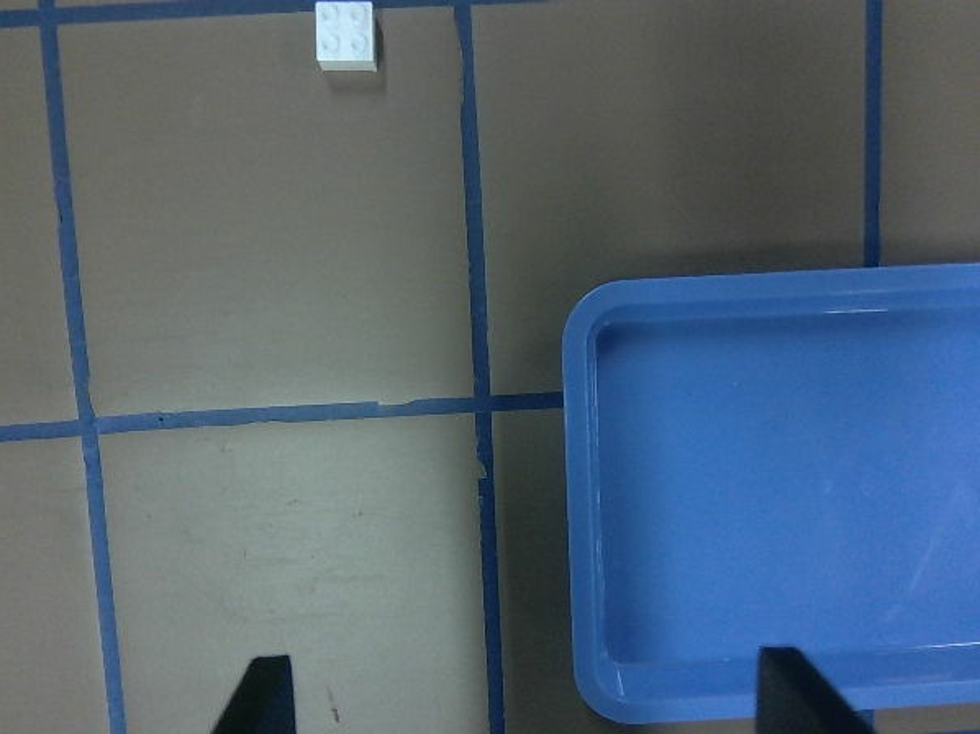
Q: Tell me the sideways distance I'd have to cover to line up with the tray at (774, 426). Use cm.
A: Right 17.9 centimetres
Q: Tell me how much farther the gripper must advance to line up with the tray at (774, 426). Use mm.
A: 313 millimetres
